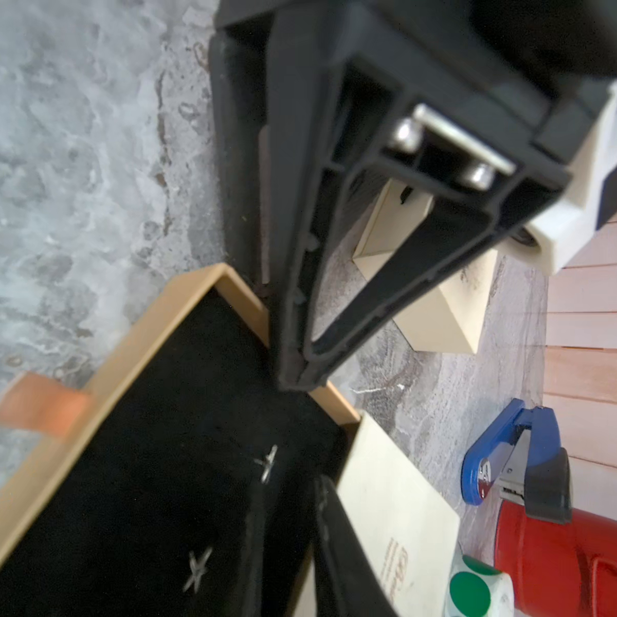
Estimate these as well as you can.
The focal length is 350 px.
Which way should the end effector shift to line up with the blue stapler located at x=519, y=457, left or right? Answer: Confirmed: right.
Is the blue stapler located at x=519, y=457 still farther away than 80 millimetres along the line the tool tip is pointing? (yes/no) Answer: yes
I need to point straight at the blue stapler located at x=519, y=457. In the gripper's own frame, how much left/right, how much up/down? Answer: It's 176 millimetres to the right and 132 millimetres down in the gripper's frame.
